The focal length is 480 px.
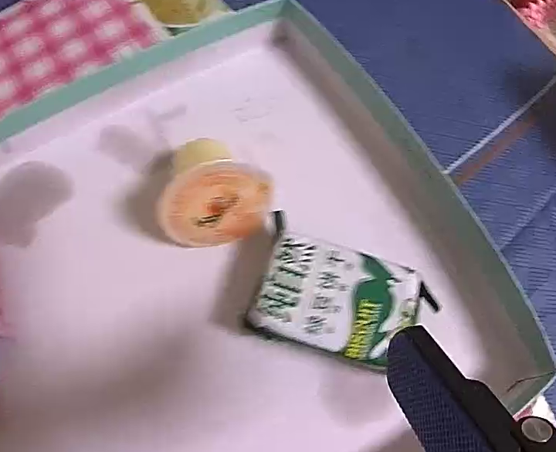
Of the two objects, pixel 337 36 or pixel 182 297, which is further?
pixel 337 36

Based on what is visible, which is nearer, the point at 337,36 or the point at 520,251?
the point at 520,251

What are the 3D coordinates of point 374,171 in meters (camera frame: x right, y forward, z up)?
(0.047, 0.228, 0.025)

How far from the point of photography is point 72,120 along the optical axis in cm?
22.7

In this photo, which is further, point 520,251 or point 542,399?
point 520,251

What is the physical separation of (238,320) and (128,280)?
0.171 feet

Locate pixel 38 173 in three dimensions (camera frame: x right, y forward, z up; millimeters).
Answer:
(-123, 222, 26)

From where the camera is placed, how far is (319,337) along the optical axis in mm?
173

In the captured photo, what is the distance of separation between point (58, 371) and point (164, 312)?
55 millimetres

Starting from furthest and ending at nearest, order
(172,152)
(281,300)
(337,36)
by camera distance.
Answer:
1. (337,36)
2. (172,152)
3. (281,300)

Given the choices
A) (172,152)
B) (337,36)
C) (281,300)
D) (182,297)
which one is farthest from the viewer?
(337,36)

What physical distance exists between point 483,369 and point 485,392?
12.5 centimetres

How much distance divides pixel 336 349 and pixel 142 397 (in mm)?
82

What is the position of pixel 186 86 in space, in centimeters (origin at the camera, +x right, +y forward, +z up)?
(-4.8, 24.5, 7.5)

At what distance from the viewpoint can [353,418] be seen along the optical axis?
185mm

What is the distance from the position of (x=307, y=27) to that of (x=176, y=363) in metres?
0.177

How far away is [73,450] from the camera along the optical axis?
6.82 inches

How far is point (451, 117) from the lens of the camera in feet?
0.802

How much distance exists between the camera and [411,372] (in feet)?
0.328

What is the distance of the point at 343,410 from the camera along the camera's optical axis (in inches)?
7.33

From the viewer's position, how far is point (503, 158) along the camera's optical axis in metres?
0.235

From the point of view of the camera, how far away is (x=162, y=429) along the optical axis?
0.180 metres

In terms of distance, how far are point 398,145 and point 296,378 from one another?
113mm
